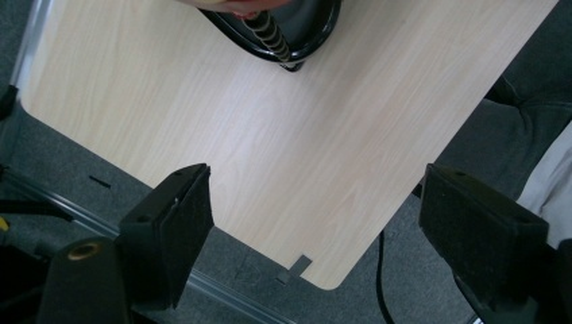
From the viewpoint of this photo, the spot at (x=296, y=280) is 1.27 meters away.
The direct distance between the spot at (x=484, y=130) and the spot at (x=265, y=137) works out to 0.38 meters.
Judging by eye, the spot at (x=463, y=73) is 0.40 meters from the camera.
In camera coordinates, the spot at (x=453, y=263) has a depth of 0.08 meters.
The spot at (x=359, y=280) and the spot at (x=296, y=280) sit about 0.27 meters from each other.
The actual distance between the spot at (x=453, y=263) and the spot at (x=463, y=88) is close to 0.40 meters.
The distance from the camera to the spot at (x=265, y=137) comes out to 0.44 meters.
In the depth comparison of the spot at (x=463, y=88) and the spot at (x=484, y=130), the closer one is the spot at (x=463, y=88).
